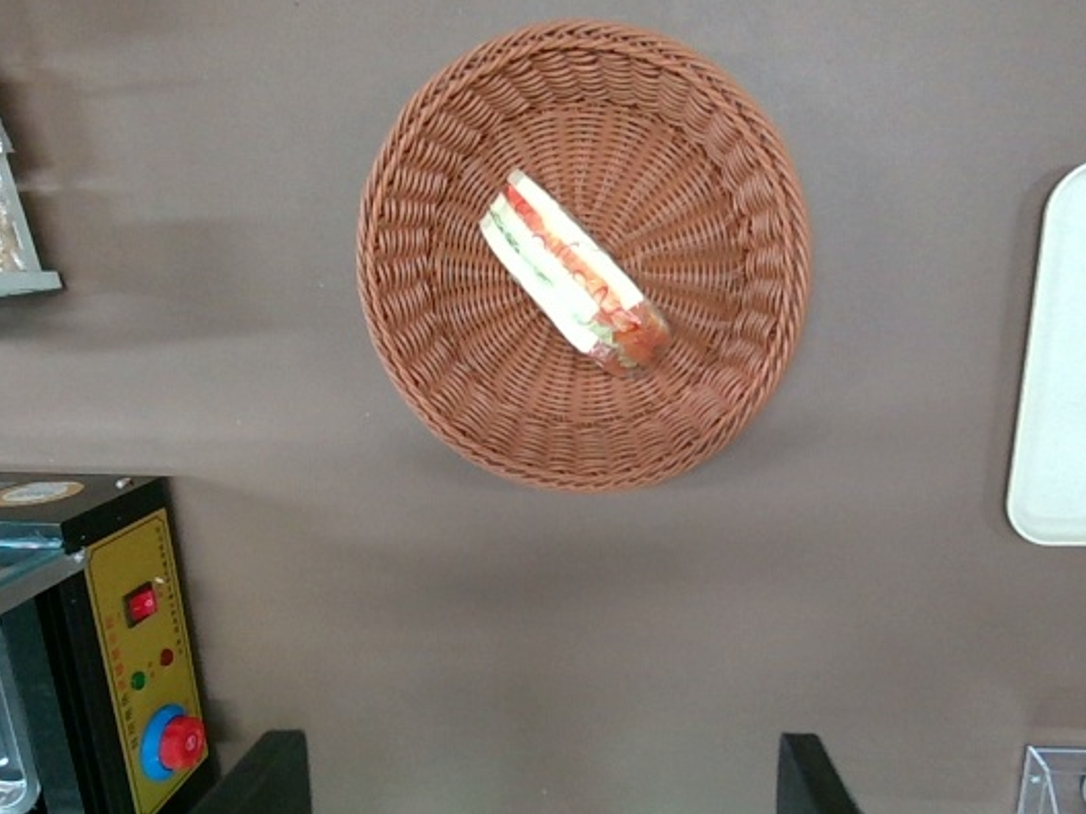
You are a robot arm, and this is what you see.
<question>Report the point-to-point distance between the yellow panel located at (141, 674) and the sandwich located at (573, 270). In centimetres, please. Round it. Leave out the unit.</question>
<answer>44</answer>
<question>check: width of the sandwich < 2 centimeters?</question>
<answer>Nope</answer>
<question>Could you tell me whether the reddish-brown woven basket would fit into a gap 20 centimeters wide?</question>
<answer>Nope</answer>
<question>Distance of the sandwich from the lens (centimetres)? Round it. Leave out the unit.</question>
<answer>47</answer>
